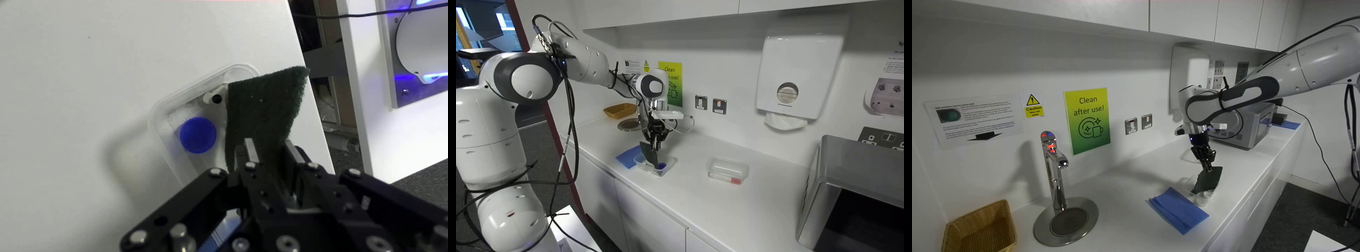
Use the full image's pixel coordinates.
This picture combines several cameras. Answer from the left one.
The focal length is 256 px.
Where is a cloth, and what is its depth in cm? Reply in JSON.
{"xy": [262, 104], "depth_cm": 17.0}
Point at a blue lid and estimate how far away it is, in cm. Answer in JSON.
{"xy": [199, 134], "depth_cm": 26.9}
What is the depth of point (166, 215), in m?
0.094
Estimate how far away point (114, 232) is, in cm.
27.2
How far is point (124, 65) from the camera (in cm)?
25.4
